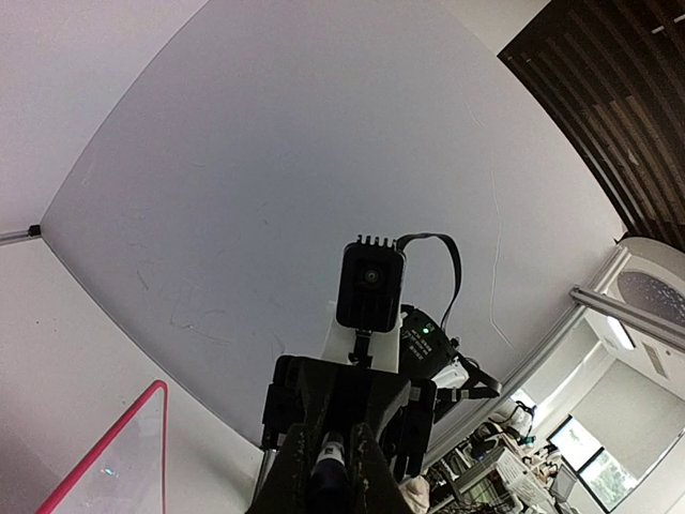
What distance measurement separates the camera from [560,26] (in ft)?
4.66

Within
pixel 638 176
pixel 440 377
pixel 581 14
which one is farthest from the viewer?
pixel 638 176

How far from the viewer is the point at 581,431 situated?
3.78 meters

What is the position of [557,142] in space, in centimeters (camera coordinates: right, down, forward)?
(48.3, -23.1, 66.2)

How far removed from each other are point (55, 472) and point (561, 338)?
3.211ft

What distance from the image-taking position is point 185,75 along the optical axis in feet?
2.13

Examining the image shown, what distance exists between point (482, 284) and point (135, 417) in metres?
0.66

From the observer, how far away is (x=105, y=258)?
2.271 ft

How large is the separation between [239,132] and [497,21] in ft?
4.34

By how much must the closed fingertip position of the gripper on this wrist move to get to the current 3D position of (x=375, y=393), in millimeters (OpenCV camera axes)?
(21, 20, 80)

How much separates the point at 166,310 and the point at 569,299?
896 millimetres

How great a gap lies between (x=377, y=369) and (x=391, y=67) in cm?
62.1

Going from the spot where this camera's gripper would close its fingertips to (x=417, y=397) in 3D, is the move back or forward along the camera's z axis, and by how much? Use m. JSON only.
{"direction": "forward", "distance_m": 0.115}

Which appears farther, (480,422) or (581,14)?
(581,14)

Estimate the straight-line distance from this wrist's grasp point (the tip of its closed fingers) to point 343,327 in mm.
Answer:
138

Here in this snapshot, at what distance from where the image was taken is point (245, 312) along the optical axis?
71.2cm

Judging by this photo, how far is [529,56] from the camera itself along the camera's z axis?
1.82m

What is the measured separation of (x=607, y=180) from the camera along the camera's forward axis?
2103 mm

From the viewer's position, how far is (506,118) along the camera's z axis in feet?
2.16

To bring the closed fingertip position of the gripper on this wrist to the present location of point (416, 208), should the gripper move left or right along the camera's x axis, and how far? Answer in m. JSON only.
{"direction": "right", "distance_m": 0.160}

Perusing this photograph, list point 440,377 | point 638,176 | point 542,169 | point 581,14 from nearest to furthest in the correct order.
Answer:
1. point 440,377
2. point 542,169
3. point 581,14
4. point 638,176

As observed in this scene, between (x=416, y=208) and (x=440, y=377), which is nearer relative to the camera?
(x=440, y=377)

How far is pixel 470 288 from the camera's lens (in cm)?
70.5

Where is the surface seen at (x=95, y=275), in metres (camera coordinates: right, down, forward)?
(-0.530, 0.057, 0.695)

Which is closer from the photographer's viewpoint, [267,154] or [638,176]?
[267,154]

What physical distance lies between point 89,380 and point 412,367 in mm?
553

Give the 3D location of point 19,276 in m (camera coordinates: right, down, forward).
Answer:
(-0.605, 0.051, 0.522)
